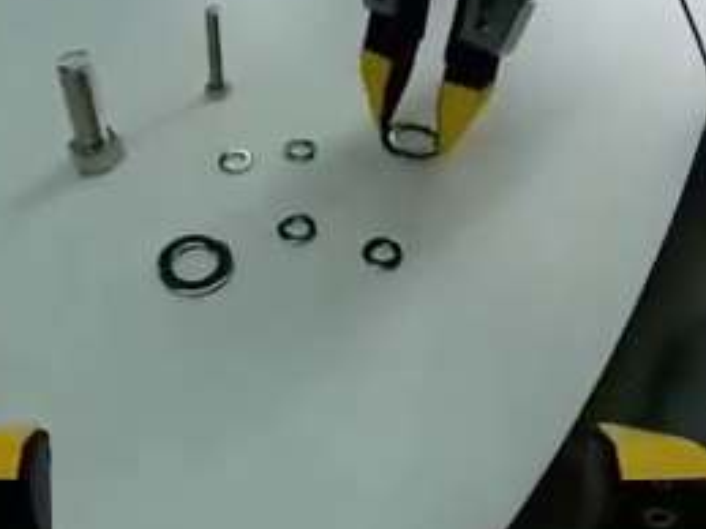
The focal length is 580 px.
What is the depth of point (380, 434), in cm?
20.3
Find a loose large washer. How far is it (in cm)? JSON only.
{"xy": [194, 265], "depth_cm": 26.3}
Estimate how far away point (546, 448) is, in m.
0.20
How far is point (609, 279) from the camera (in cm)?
25.8
